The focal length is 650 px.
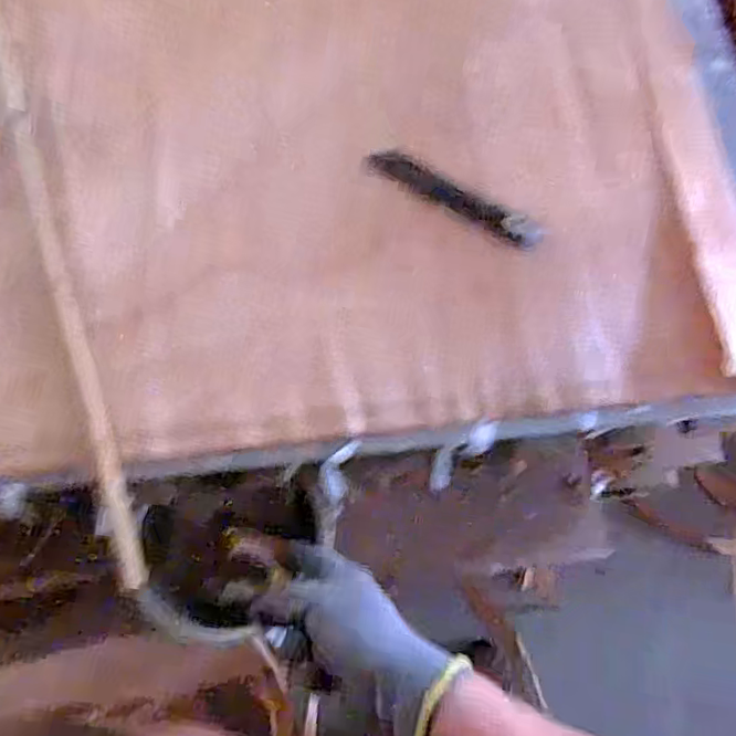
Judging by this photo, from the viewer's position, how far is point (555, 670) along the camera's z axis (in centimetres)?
119.2

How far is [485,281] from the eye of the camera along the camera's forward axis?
0.531 meters

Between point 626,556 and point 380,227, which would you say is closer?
point 380,227

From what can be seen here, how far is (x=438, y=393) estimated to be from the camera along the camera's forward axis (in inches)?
19.80

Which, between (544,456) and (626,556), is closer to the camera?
(544,456)

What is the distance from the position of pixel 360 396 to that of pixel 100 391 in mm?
199

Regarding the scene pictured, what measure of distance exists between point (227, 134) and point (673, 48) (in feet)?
1.438

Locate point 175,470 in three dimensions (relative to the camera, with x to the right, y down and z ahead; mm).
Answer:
(-147, 78, 496)

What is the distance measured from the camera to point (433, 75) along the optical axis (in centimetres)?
58.2

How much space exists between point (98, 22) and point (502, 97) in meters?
0.380

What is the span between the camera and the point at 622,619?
1.229m

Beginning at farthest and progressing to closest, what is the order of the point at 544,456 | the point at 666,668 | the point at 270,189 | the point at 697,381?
1. the point at 666,668
2. the point at 544,456
3. the point at 270,189
4. the point at 697,381

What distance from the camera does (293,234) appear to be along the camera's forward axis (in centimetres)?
54.2

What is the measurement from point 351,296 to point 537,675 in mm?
966

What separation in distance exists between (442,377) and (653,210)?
238 mm

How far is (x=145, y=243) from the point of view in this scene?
539mm

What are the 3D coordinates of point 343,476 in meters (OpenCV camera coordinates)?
(-0.024, 0.104, 0.622)

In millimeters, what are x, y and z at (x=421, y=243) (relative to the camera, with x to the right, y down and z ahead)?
(44, -103, 536)

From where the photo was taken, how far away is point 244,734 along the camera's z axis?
1058 mm

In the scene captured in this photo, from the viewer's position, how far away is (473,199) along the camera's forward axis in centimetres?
54.1

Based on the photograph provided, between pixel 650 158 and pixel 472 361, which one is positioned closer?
pixel 472 361

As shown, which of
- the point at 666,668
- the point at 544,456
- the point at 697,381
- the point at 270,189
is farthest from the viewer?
the point at 666,668

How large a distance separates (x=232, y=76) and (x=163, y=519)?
40.2 centimetres
